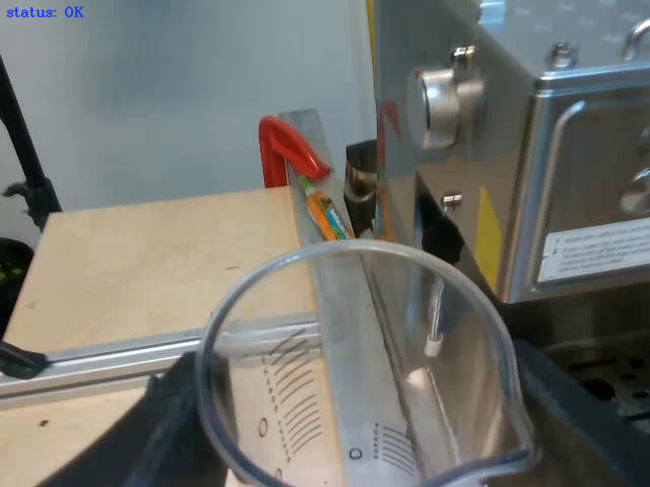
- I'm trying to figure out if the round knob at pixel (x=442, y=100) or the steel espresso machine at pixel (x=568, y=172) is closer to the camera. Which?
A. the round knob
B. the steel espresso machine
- B
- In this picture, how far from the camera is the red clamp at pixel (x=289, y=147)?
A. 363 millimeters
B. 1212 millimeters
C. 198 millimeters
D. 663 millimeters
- D
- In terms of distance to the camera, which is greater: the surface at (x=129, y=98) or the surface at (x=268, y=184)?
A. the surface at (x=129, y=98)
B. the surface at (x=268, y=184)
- A
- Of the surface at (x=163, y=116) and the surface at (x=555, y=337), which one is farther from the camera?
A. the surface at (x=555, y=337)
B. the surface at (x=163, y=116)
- B
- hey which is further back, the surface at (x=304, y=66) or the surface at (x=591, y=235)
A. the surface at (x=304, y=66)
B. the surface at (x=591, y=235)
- A
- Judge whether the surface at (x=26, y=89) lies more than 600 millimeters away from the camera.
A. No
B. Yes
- B
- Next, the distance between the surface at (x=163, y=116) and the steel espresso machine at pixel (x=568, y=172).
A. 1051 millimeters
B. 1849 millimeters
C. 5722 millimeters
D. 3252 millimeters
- A
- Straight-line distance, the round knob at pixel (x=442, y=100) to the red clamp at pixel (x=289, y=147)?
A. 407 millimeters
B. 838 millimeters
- A
